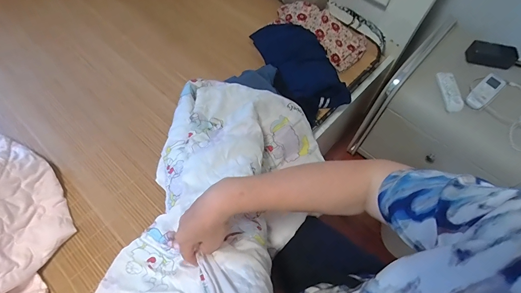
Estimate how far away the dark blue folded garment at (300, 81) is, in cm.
94.3
